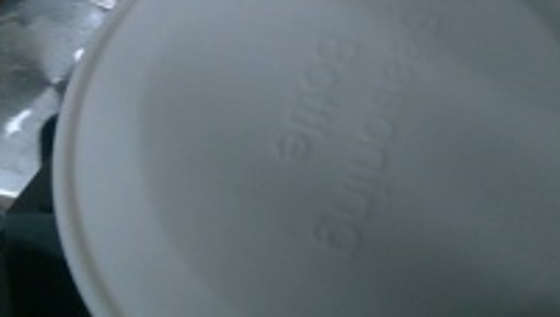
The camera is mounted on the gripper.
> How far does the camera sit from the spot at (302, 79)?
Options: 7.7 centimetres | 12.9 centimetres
7.7 centimetres
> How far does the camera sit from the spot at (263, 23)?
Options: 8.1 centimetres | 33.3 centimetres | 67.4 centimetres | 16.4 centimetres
8.1 centimetres
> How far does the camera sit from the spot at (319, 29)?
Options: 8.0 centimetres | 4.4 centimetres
8.0 centimetres
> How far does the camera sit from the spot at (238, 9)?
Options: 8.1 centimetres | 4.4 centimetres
8.1 centimetres
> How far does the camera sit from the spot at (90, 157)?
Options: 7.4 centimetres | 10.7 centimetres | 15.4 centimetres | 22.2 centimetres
7.4 centimetres
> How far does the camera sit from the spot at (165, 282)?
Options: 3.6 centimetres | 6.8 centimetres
6.8 centimetres
